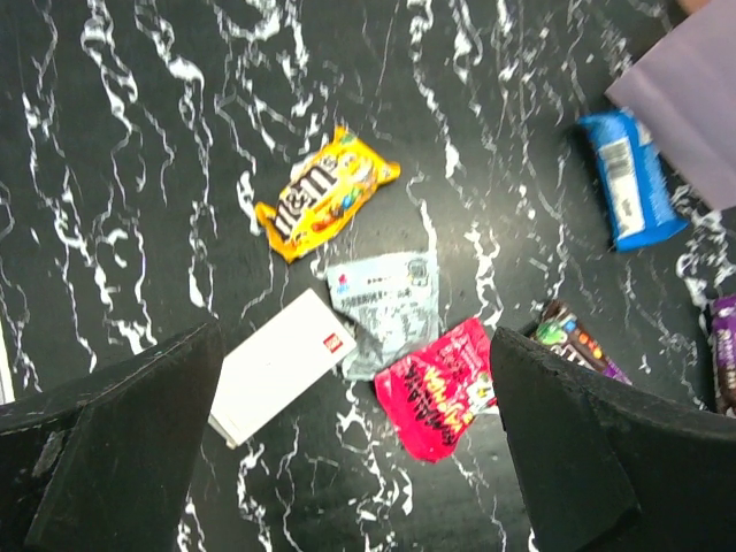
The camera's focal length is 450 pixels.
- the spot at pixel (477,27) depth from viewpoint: 40.7 cm.
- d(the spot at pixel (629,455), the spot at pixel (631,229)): 37.1 cm.
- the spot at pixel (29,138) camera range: 36.0 cm.
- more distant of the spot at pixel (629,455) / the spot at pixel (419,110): The spot at pixel (419,110).
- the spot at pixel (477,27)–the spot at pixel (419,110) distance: 10.1 cm.
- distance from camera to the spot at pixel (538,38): 41.2 cm.
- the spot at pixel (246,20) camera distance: 38.8 cm.
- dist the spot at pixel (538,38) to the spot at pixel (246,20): 26.4 cm.
